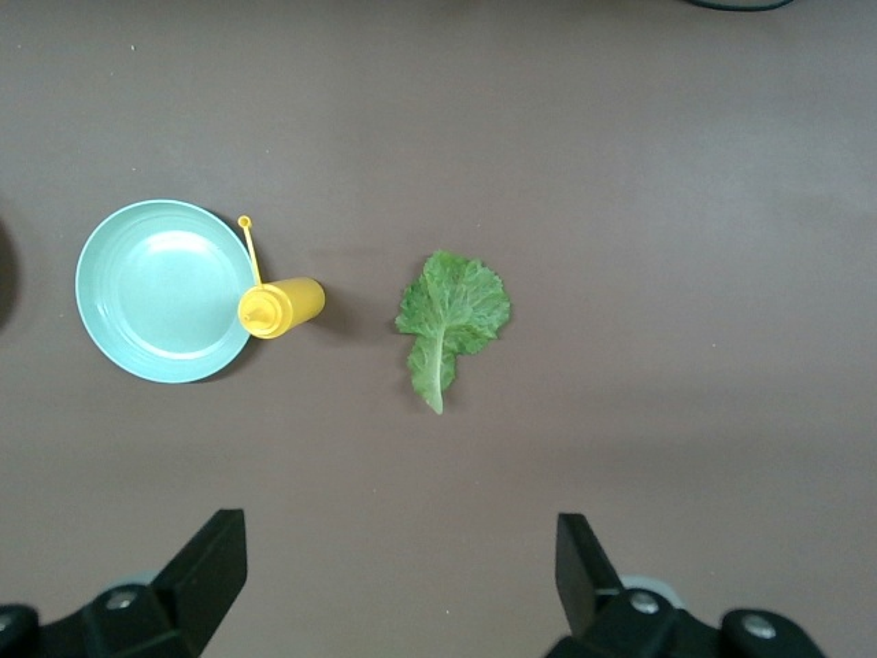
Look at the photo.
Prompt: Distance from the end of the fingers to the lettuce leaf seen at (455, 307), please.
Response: Roughly 42.3 cm.

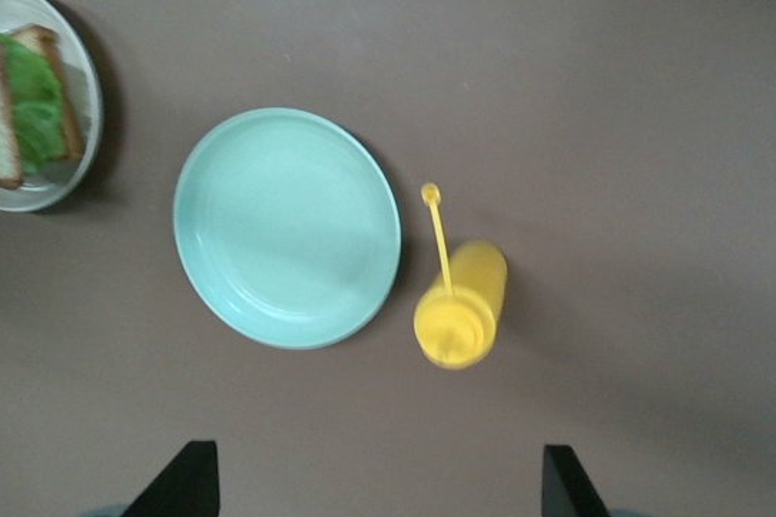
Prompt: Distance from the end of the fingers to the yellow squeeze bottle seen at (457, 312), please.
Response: Roughly 15.3 cm.

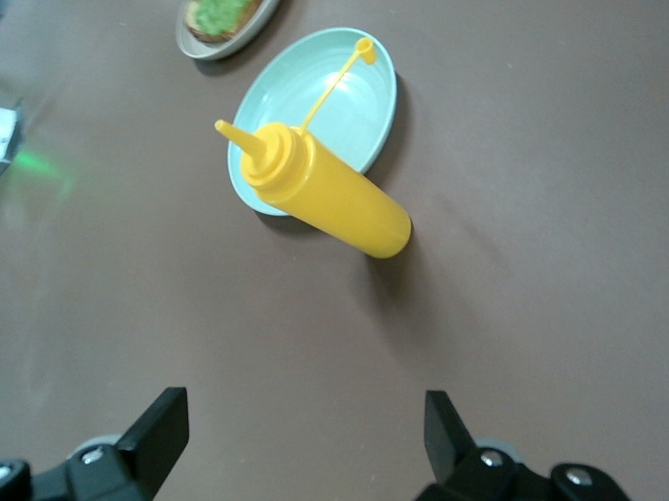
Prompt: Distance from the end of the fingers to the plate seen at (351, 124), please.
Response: Roughly 28.0 cm.

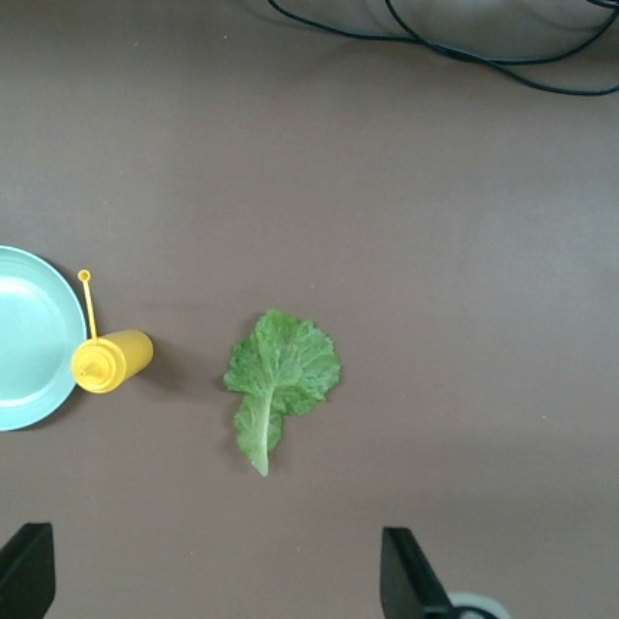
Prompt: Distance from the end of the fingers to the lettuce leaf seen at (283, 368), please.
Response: Roughly 43.9 cm.

